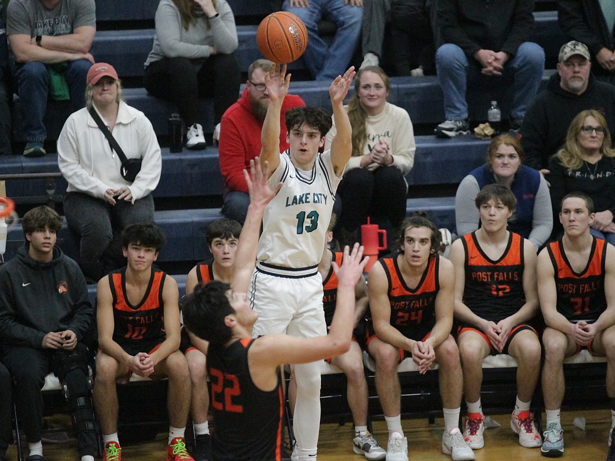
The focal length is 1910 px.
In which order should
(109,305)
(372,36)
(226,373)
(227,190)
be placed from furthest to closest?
1. (372,36)
2. (227,190)
3. (109,305)
4. (226,373)

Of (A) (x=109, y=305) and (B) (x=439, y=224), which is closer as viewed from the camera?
(A) (x=109, y=305)

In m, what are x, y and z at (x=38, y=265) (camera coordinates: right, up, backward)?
(-1.75, -0.23, -12.36)

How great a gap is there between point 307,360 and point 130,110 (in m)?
7.01

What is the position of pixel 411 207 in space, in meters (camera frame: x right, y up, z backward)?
(0.87, 0.20, -15.99)

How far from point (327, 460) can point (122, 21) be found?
24.6 ft

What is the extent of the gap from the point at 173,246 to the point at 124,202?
54.9 inches

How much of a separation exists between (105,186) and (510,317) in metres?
3.07

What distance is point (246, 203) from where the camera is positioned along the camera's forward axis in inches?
555

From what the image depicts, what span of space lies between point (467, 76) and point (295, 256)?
7111 millimetres

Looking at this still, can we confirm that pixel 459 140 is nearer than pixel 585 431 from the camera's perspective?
No

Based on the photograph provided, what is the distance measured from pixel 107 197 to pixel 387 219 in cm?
239

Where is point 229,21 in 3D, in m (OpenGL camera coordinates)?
(-0.66, 1.76, -16.04)

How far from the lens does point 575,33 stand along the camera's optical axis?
56.1ft

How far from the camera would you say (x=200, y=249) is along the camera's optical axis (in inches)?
602

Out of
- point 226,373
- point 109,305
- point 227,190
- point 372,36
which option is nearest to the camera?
point 226,373

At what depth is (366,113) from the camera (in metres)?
15.1

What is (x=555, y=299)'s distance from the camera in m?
13.0

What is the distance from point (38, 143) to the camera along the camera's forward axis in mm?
15805

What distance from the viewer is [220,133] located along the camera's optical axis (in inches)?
565

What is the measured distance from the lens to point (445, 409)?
12.6 meters

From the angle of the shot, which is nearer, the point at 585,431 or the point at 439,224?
the point at 585,431

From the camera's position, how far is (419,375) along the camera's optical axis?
44.6 ft
